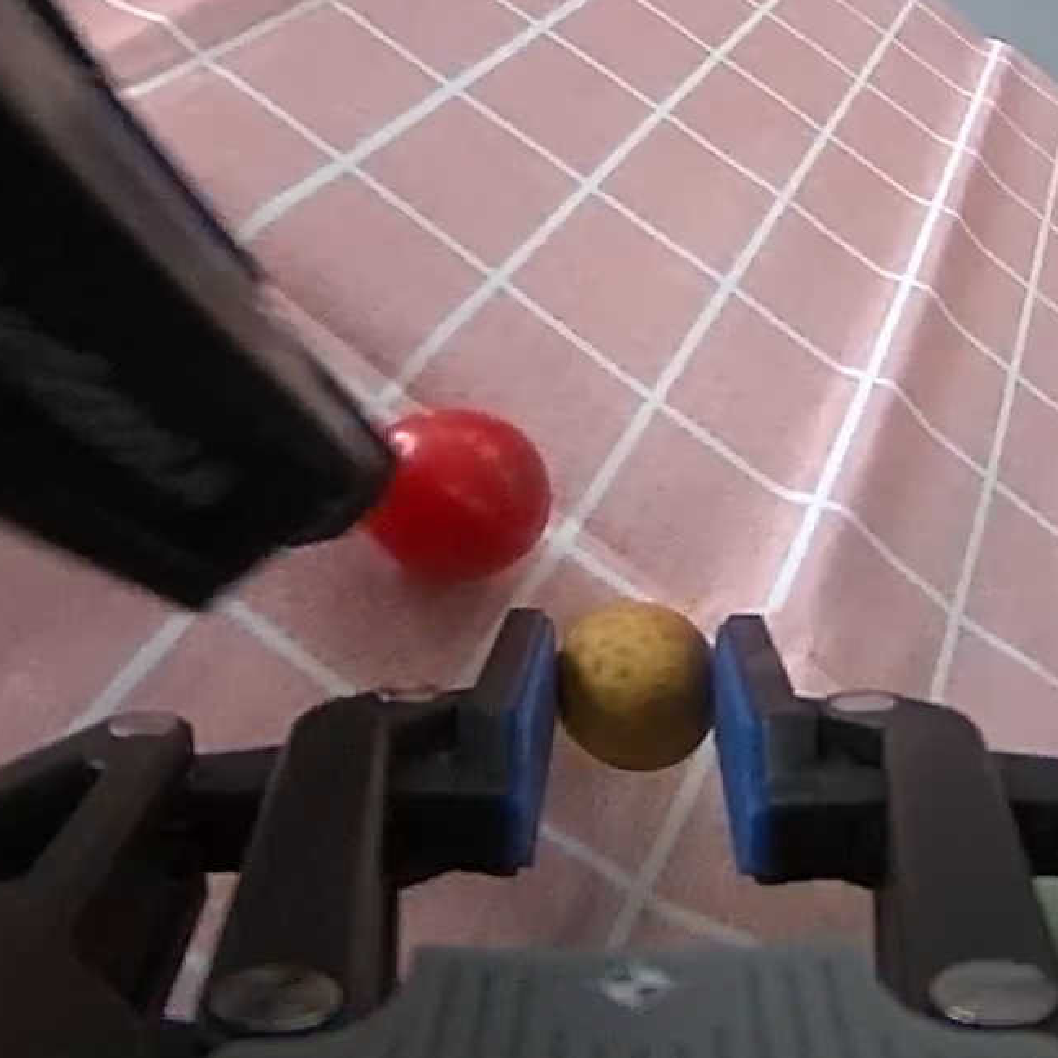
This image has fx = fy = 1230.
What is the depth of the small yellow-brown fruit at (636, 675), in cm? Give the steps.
Actual size ≈ 2.1 cm
Endpoints: (636, 600), (636, 772)
Size in pixels = 772 - 600 = 172 px
Distance = focal length * actual size / size in pixels = 1230 * 2.1 / 172 = 15.0 cm
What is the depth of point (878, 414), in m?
0.266
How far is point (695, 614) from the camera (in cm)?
20.9
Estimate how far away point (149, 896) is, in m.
0.071
